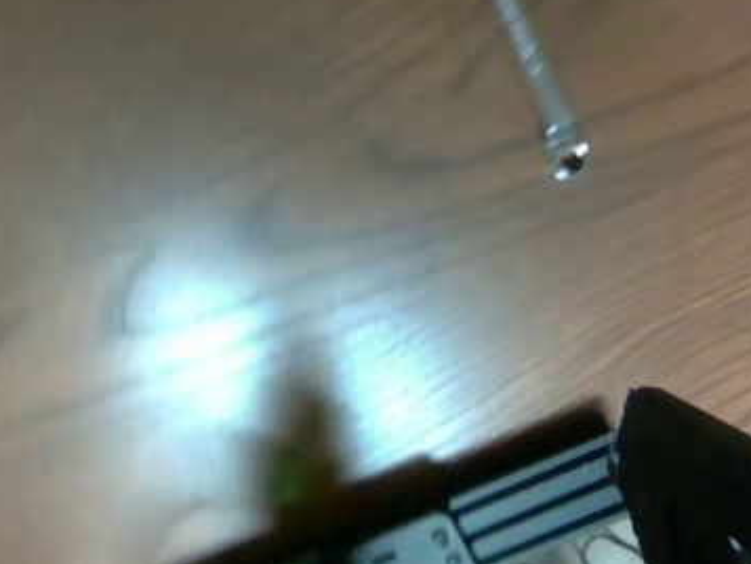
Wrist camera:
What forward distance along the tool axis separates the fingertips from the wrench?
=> The wrench is 25.4 centimeters ahead.
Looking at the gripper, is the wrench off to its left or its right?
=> Looks like right.
